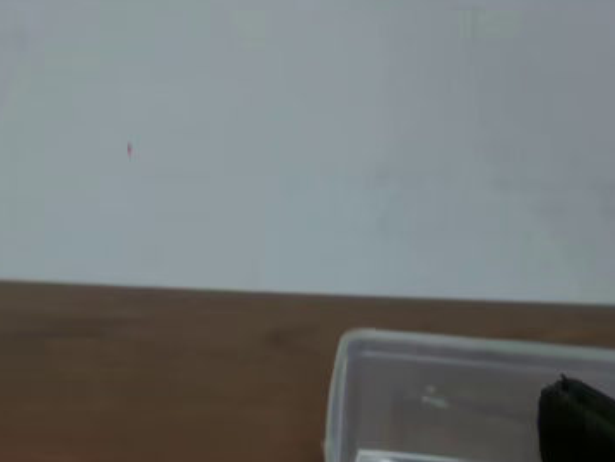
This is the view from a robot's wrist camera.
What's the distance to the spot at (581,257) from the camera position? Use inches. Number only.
25.5
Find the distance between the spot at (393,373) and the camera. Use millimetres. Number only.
402
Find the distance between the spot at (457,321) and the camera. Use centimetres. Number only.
62.0
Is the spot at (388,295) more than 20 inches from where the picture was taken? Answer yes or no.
Yes
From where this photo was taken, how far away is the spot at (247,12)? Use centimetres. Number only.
55.1
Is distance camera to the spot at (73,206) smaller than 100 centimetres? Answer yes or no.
Yes
